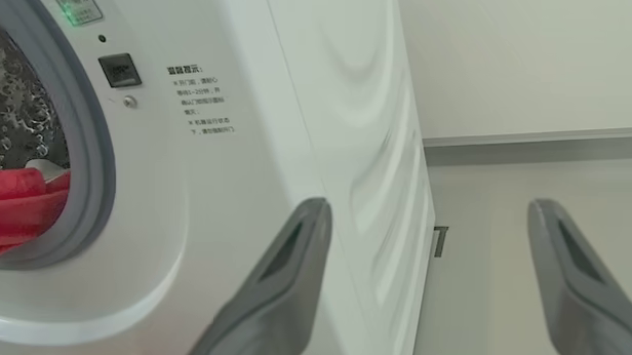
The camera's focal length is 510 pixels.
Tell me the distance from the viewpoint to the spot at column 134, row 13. 298 mm
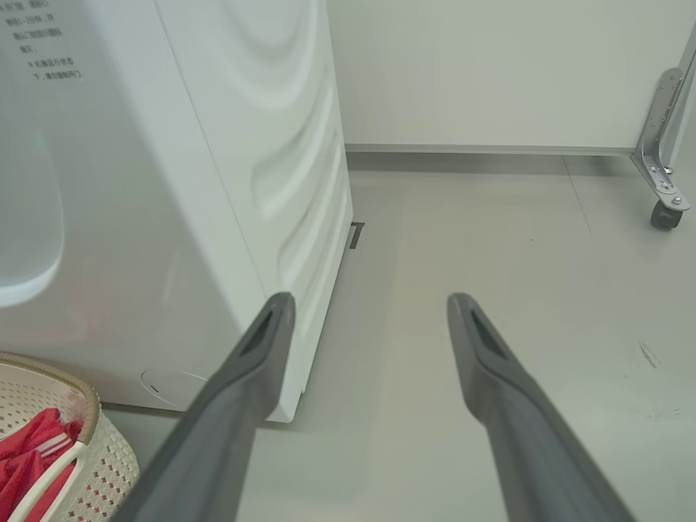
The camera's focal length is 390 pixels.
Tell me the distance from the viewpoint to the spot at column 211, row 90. 288 mm
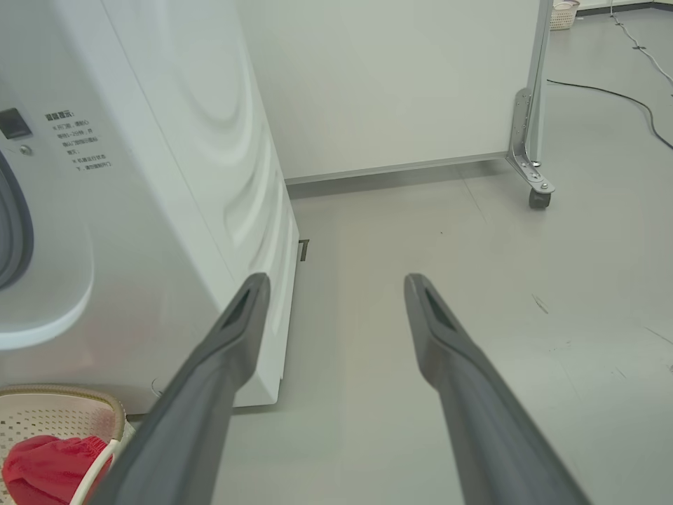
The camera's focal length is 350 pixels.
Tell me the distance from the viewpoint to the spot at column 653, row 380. 479 mm
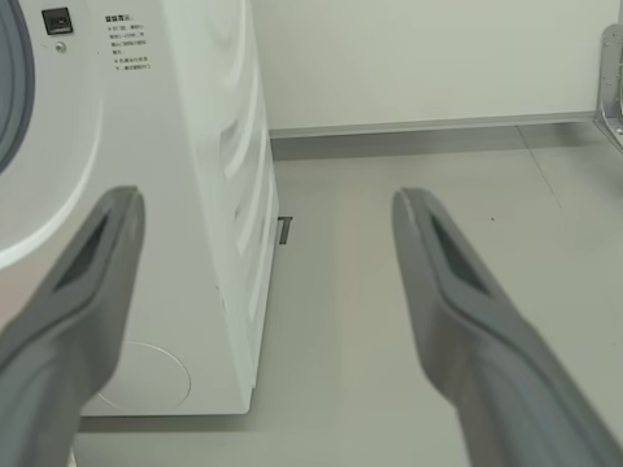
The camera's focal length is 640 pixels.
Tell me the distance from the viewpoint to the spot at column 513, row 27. 1043 mm
